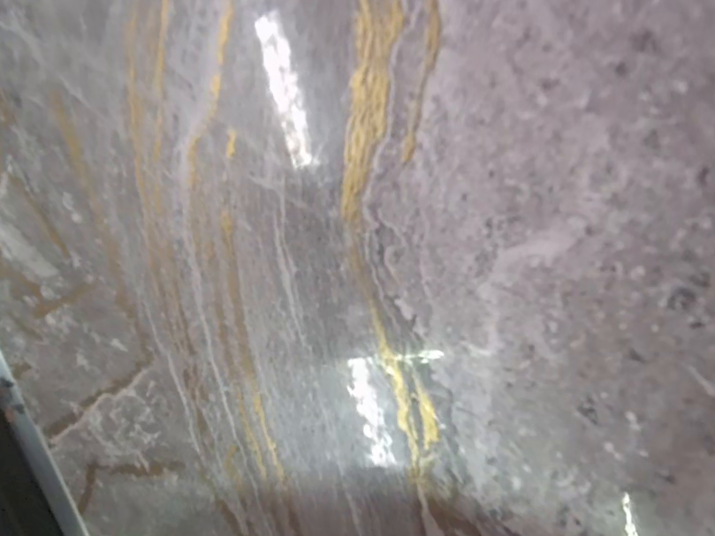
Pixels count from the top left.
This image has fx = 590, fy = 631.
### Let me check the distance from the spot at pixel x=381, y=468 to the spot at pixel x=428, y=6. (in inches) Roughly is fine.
3 in

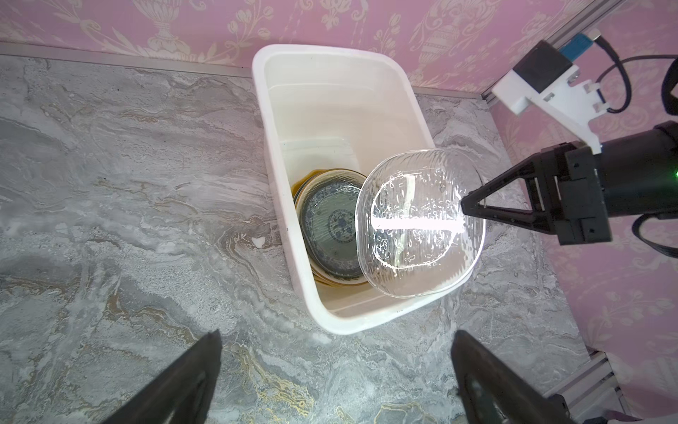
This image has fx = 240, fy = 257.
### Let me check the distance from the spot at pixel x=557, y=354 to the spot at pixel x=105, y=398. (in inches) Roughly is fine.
33 in

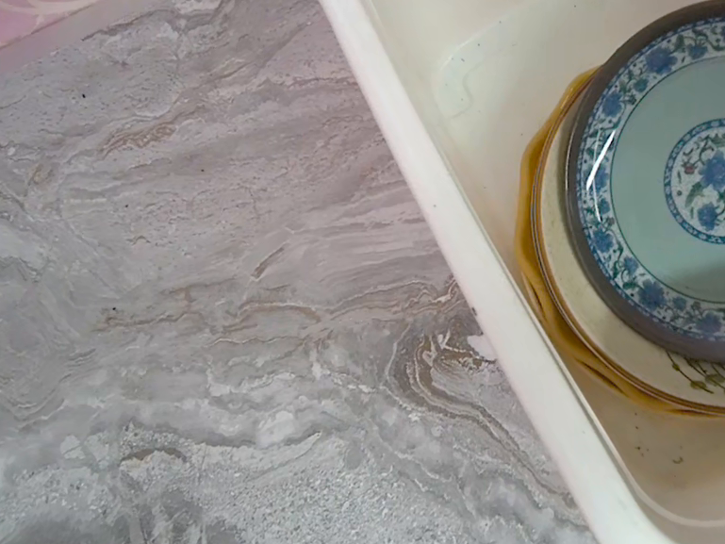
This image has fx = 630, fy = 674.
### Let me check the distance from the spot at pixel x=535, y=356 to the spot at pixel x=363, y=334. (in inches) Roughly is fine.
9 in

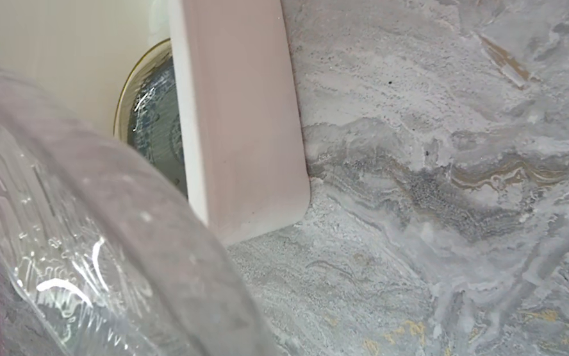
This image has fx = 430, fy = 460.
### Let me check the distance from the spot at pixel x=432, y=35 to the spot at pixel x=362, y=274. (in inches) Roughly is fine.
8 in

